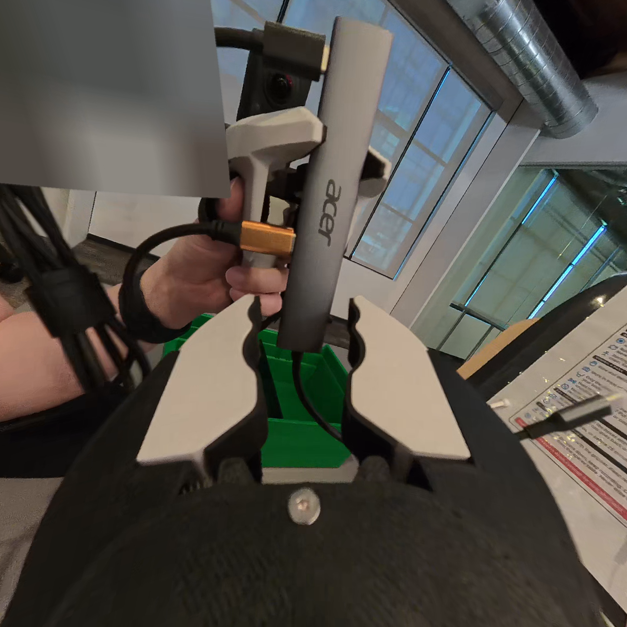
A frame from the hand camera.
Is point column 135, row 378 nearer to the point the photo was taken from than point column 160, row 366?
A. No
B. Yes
A. No
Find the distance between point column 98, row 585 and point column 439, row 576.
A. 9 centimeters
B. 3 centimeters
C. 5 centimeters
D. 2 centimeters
C. 5 centimeters
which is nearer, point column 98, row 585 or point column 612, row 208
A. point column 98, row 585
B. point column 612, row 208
A. point column 98, row 585
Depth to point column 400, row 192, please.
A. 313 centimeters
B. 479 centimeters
A. 313 centimeters
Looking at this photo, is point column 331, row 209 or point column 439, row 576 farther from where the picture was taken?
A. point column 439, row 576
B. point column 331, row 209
B. point column 331, row 209
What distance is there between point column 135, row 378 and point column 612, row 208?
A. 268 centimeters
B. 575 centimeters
B. 575 centimeters
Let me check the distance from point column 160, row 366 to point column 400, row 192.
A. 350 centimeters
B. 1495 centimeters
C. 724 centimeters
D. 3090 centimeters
A. 350 centimeters
